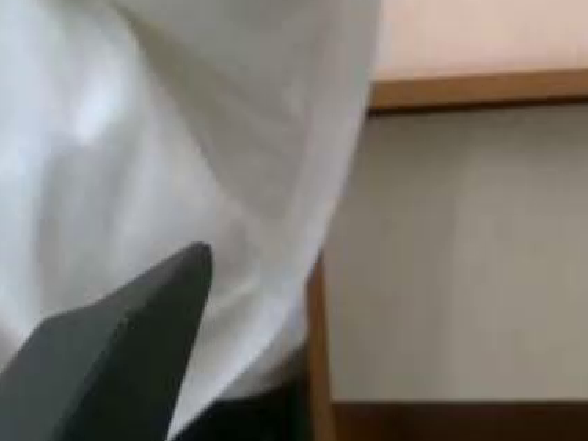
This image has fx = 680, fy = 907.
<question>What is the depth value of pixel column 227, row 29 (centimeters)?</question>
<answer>29.4 cm</answer>
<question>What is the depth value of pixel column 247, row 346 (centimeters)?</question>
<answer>32.9 cm</answer>
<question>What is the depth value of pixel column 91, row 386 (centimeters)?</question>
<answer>9.2 cm</answer>
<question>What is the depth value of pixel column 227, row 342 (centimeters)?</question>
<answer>32.3 cm</answer>
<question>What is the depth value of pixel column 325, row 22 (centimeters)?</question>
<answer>30.5 cm</answer>
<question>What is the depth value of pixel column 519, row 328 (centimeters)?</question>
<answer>41.8 cm</answer>
